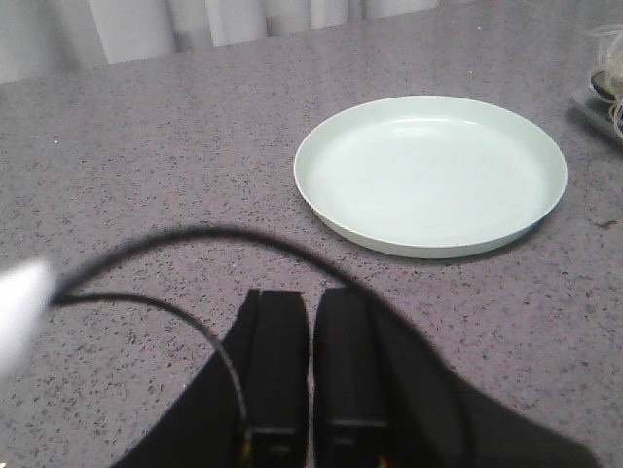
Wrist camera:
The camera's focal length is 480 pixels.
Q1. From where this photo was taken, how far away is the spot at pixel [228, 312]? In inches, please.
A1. 10.8

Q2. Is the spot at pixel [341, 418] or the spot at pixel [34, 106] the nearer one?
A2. spot at pixel [341, 418]

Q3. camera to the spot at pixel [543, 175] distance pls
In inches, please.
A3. 12.9

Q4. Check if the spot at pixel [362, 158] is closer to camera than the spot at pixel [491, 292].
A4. nope

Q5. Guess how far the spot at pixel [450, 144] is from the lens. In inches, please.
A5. 14.9

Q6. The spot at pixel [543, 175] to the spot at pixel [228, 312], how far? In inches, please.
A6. 9.0

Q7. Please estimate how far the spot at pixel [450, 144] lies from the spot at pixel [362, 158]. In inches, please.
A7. 2.8

